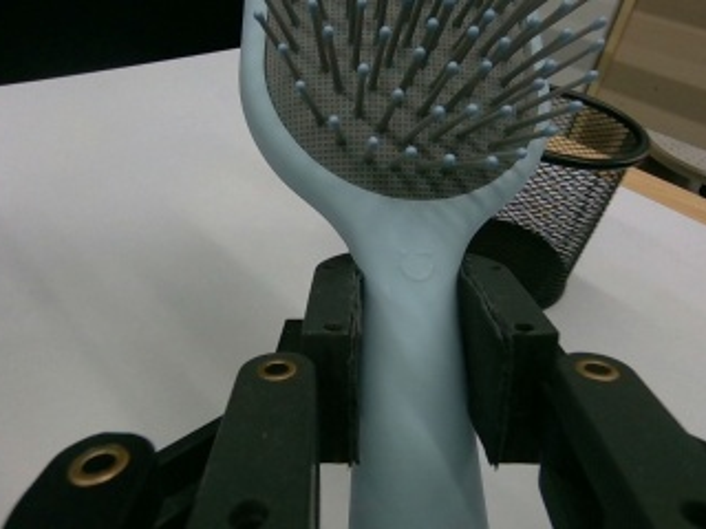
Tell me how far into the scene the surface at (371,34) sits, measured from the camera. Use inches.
4 inches.
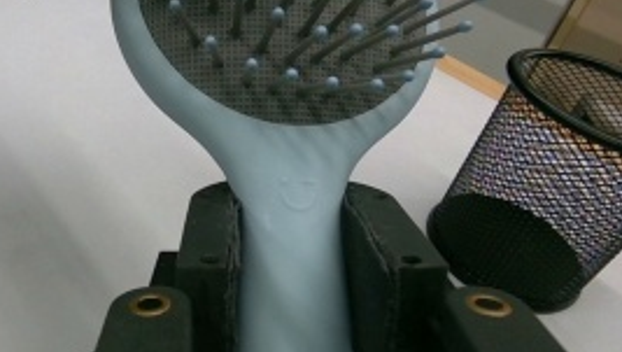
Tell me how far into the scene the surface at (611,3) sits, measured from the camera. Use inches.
52 inches.
